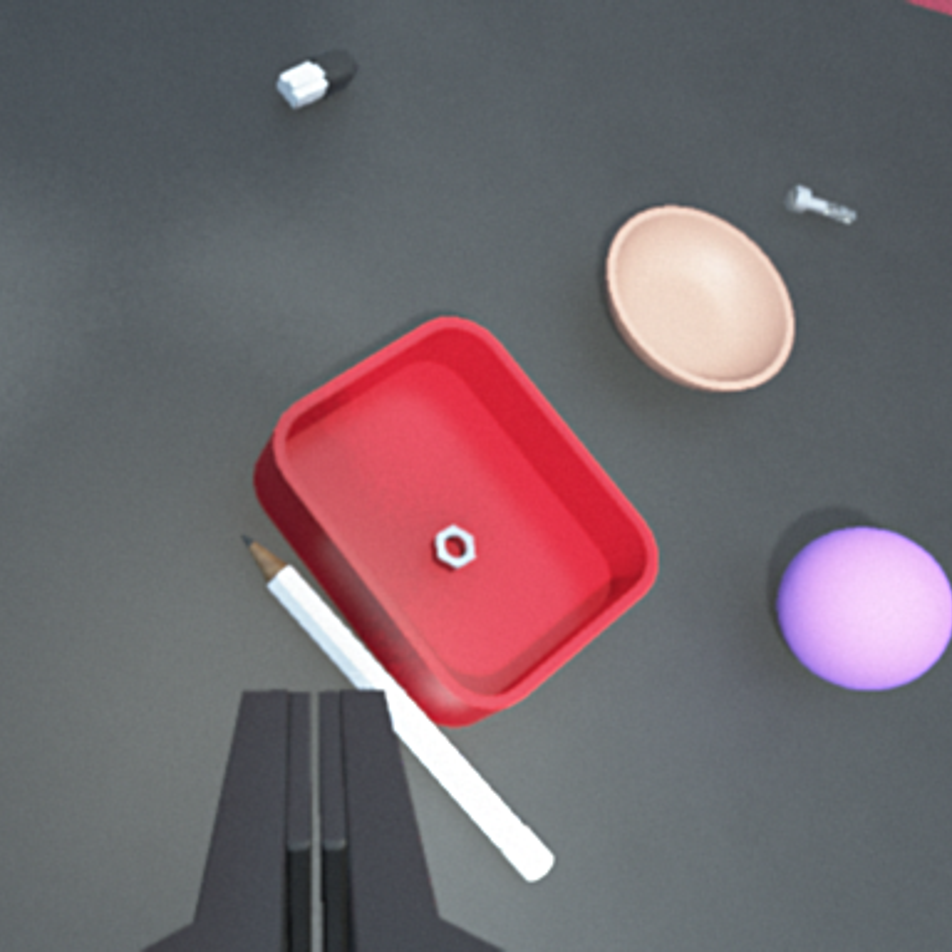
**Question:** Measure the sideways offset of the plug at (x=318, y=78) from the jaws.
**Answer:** Right: 0.4 cm.

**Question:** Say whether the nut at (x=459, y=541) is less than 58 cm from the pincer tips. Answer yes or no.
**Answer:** Yes.

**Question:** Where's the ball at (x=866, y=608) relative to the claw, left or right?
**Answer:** Right.

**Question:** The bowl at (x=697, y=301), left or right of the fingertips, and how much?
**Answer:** Right: 15.9 cm.

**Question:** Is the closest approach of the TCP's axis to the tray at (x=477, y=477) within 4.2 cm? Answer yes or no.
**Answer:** No.

